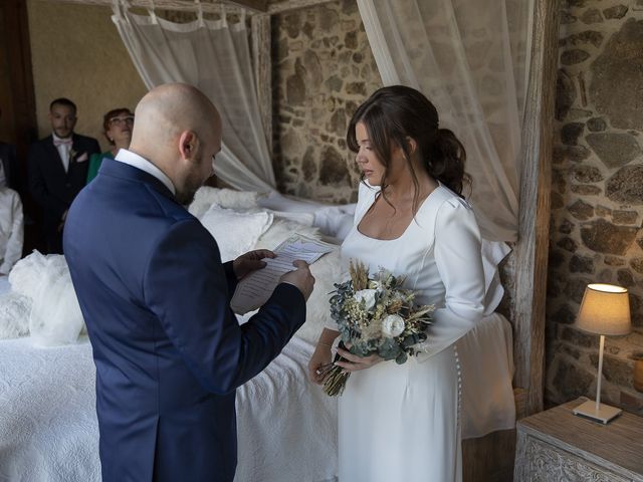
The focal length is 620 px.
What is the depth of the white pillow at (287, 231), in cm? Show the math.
Edges: (254, 248), (320, 232)
Actual size ~ 35.5 cm
Size in the image = sqrt((320 - 254)**2 + (248 - 232)**2) = 68 px
Distance from the camera = focal length * actual size / size in the image = 620 * 35.5 / 68 = 323.7 cm
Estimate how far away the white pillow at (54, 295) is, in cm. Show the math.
Edges: (51, 256), (65, 345)
Actual size ~ 37.5 cm
Size in the image = sqrt((65 - 51)**2 + (345 - 256)**2) = 90 px
Distance from the camera = focal length * actual size / size in the image = 620 * 37.5 / 90 = 258.3 cm
